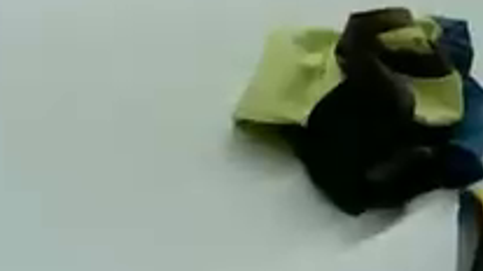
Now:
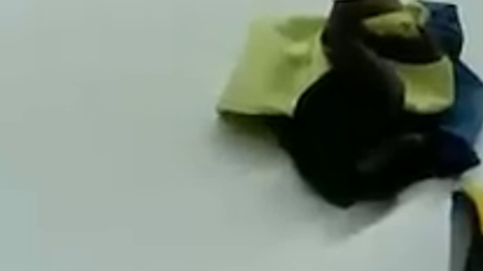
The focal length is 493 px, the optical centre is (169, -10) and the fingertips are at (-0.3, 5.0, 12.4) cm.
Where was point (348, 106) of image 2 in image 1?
[360, 117]
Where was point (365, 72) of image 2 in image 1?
[377, 84]
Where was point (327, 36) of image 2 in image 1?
[342, 48]
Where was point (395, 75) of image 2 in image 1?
[406, 89]
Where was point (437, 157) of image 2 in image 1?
[446, 168]
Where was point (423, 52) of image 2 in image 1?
[434, 67]
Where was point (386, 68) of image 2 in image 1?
[398, 82]
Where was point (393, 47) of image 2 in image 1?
[406, 62]
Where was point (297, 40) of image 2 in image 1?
[312, 52]
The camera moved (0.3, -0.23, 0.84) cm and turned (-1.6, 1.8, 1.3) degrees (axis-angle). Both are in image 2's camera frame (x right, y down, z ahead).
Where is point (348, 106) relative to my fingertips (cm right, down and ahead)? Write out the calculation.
Match in image 1: (360, 117)
Lens distortion: too large to triangulate
Depth by eye ≈ 27.0 cm
Right of the camera ≈ 10.5 cm
Down from the camera ≈ 6.8 cm
From the fingertips = (right, down, depth) − fingertips = (10.5, 6.8, 27.0) − (-0.3, 5.0, 12.4) = (10.8, 1.8, 14.6) cm
Between the fingers? no
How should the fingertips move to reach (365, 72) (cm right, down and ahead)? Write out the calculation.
Match in image 1: (377, 84)
Lens distortion: too large to triangulate
Depth by eye ≈ 27.3 cm
Right of the camera ≈ 11.6 cm
Down from the camera ≈ 4.8 cm
From the fingertips = (right, down, depth) − fingertips = (11.6, 4.8, 27.3) − (-0.3, 5.0, 12.4) = (11.9, -0.2, 14.9) cm
Between the fingers? no
